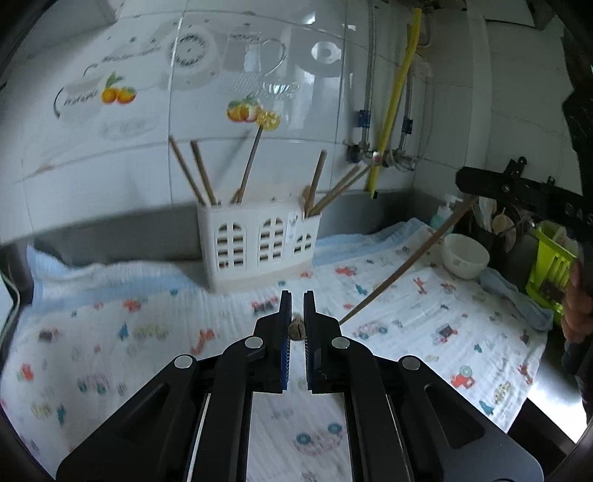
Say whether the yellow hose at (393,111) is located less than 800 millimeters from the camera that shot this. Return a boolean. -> true
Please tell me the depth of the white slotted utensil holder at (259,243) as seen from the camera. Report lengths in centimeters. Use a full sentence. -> The white slotted utensil holder at (259,243) sits 32.3 centimeters from the camera.
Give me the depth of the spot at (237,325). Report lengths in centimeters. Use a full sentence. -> The spot at (237,325) is at a depth of 28.0 centimeters.
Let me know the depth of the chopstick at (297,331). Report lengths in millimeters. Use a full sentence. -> The chopstick at (297,331) lies at roughly 114 millimeters from the camera.
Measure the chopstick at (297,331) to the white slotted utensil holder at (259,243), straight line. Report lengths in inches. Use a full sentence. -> The estimated distance from the white slotted utensil holder at (259,243) to the chopstick at (297,331) is 8.7 inches.
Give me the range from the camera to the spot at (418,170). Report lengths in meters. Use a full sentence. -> Seen from the camera, the spot at (418,170) lies at a depth of 0.611 meters.
